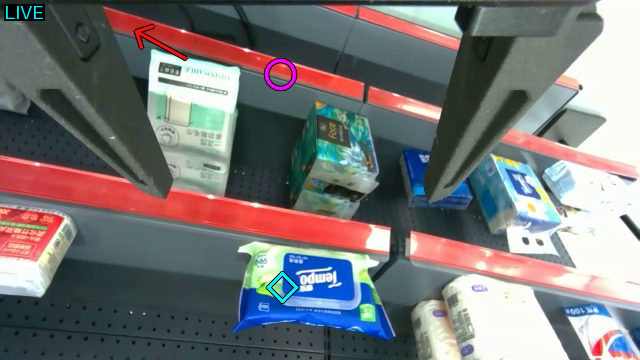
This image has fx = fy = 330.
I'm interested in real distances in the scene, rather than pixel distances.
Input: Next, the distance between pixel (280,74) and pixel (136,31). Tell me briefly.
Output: About 0.289m.
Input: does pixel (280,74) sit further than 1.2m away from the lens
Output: no
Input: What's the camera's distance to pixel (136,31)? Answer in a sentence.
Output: It's 0.644m away.
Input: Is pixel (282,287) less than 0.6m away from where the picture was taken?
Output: yes
